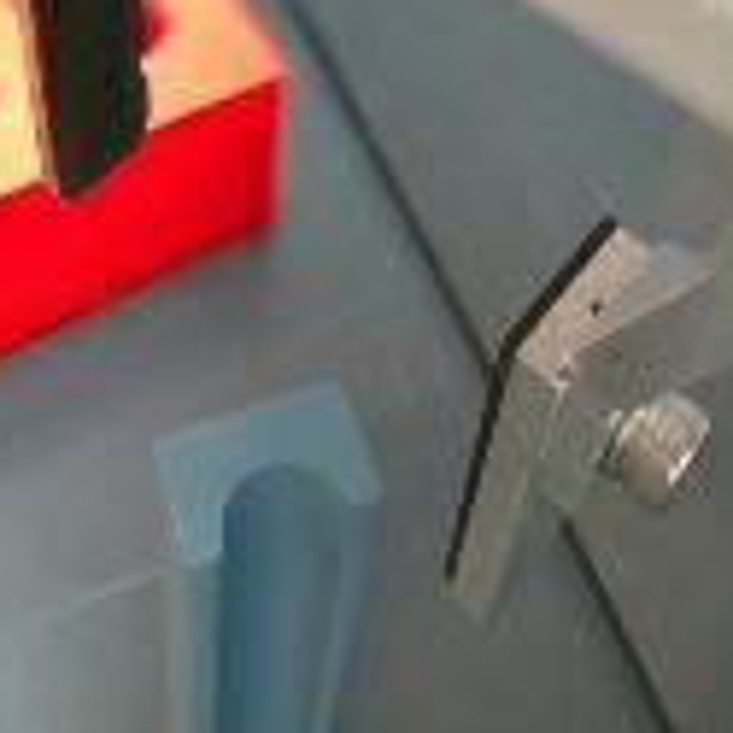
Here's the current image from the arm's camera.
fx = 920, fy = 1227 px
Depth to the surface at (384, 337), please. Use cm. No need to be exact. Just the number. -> 33
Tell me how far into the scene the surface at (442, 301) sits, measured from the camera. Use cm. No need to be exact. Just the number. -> 34
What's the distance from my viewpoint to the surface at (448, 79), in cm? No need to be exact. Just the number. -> 35
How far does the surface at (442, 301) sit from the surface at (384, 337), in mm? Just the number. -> 26
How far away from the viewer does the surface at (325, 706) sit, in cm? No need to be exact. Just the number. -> 22
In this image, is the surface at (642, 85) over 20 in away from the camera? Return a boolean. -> false
